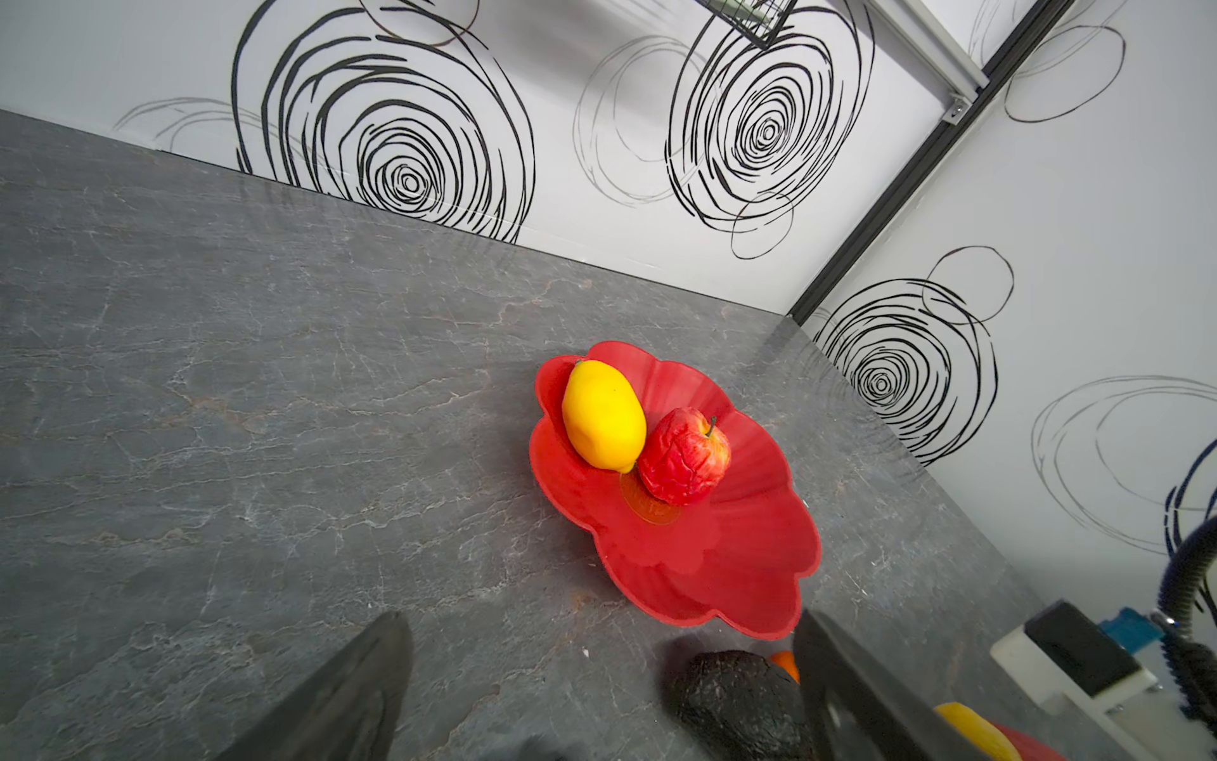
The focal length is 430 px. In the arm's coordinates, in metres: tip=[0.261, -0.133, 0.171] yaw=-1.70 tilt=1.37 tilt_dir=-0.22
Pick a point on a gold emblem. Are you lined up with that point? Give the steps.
Gold emblem: pixel (648, 512)
Where the gripper would land if it went straight down: below the image
Gap right in the image ≈ 0.118 m
Gap up in the image ≈ 0.169 m
Image right, in the arm's axes = (cos(yaw), sin(yaw)) = (cos(-1.70), sin(-1.70)) = (-0.129, -0.992)
Image up, in the arm's axes = (-sin(yaw), cos(yaw)) = (0.992, -0.129)
Move = gap right × image right + gap up × image up = 0.118 × (-0.129, -0.992) + 0.169 × (0.992, -0.129) = (0.152, -0.139) m
Target = tip + move = (0.261, -0.133) + (0.152, -0.139) = (0.413, -0.272) m
Distance to move = √(0.152² + (-0.139)²) = 0.206 m
Lined up (within 0.02 m)? 0.206 ≥ 0.02, so no
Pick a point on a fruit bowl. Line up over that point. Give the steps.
Fruit bowl: pixel (724, 572)
Where the gripper would land if it went straight down: below the image
Gap right in the image ≈ 0.175 m
Gap up in the image ≈ 0.127 m
Image right, in the arm's axes = (cos(yaw), sin(yaw)) = (cos(-1.70), sin(-1.70)) = (-0.129, -0.992)
Image up, in the arm's axes = (-sin(yaw), cos(yaw)) = (0.992, -0.129)
Move = gap right × image right + gap up × image up = 0.175 × (-0.129, -0.992) + 0.127 × (0.992, -0.129) = (0.103, -0.190) m
Target = tip + move = (0.261, -0.133) + (0.103, -0.190) = (0.364, -0.323) m
Distance to move = √(0.103² + (-0.190)²) = 0.216 m
Lined up before moving (within 0.02 m)? 0.216 ≥ 0.02, so no
